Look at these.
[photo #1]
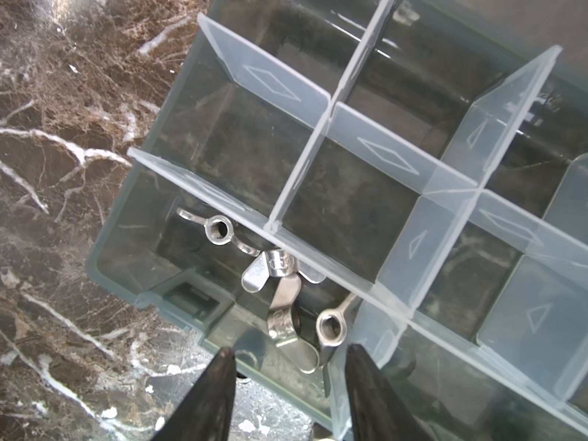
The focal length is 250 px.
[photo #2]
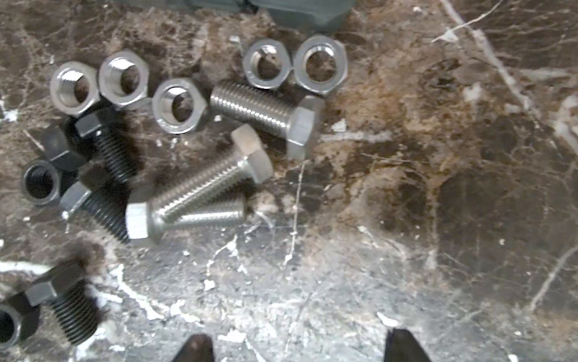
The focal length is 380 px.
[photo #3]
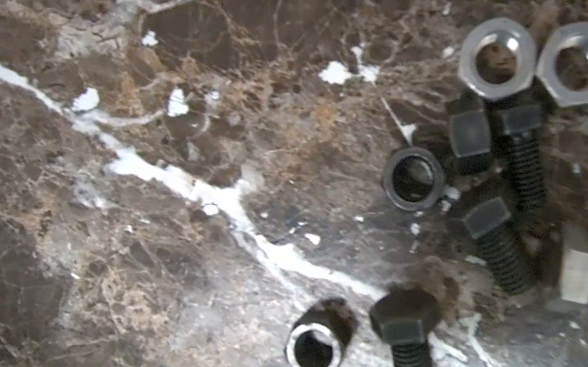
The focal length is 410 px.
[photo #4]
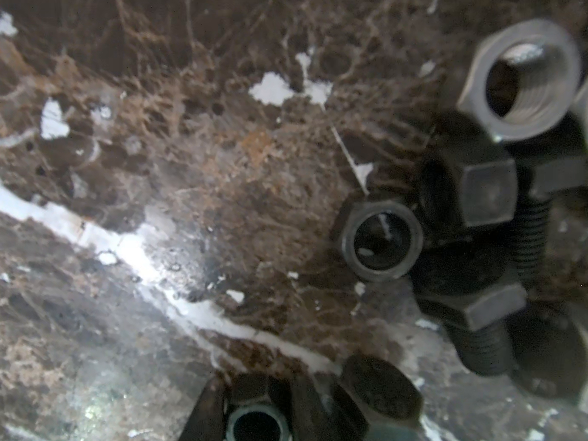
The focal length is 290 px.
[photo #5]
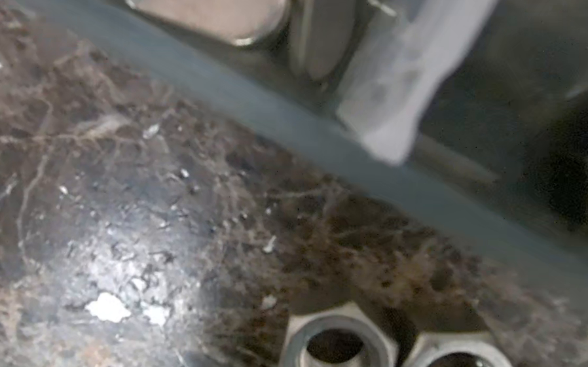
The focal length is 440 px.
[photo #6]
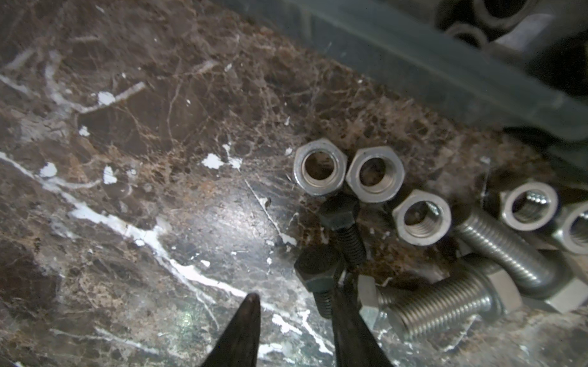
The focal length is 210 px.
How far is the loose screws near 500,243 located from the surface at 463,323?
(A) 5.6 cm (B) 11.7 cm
A
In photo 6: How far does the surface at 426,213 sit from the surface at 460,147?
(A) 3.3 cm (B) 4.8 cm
A
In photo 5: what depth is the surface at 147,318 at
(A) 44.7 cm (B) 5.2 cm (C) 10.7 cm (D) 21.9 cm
C
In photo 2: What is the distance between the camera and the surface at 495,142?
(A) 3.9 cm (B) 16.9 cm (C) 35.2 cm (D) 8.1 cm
B
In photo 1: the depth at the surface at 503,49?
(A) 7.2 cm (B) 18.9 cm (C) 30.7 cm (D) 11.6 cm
D
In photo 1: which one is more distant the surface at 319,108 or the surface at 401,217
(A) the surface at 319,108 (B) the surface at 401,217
B
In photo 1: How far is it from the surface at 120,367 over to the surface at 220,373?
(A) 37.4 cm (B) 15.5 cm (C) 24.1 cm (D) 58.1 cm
B
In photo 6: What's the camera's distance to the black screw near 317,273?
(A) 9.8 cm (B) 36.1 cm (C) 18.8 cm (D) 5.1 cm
A
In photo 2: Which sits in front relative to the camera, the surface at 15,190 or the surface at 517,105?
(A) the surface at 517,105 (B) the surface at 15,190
A
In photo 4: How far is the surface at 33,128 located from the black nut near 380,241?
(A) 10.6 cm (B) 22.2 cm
A
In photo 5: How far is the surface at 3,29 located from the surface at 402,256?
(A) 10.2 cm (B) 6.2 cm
A
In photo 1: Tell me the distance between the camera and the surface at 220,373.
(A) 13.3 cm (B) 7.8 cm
B
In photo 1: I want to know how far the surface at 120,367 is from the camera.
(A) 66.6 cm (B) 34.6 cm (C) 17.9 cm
C
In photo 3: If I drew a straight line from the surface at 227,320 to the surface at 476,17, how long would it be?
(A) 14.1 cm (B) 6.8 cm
A
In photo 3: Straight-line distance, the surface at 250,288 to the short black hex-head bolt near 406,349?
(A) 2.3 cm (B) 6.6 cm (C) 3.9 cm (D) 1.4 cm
B
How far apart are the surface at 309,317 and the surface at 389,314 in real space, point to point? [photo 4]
2.5 cm
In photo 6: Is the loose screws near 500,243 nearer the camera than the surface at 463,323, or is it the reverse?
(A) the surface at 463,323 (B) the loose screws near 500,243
B
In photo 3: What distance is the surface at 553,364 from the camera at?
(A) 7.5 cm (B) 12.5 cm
B
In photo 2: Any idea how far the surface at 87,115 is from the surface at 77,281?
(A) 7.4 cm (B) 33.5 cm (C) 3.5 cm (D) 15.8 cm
A
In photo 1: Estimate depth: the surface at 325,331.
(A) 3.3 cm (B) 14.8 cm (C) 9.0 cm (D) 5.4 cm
B
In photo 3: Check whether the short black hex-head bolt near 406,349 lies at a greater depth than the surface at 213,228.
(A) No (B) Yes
A
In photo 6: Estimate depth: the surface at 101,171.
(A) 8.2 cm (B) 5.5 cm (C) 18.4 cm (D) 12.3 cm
D
